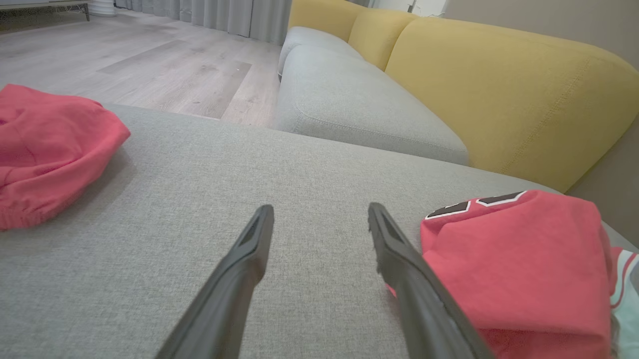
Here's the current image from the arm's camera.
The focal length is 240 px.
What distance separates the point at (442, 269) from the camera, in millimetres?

184 millimetres

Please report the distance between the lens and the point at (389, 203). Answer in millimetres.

295 millimetres

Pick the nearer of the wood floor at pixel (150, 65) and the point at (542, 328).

The point at (542, 328)

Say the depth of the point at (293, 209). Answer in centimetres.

25.0 centimetres

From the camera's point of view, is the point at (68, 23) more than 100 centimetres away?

Yes

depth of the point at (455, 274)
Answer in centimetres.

17.7 centimetres

